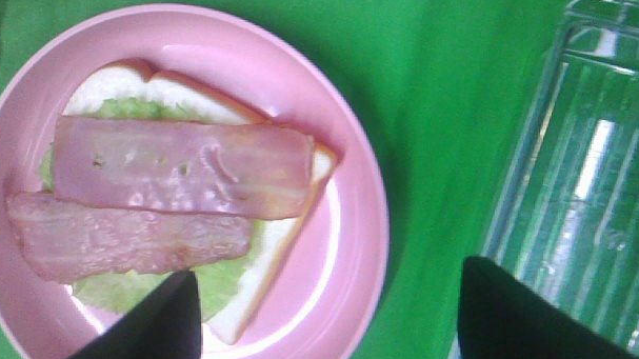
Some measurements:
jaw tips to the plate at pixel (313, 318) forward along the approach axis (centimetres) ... 12.5
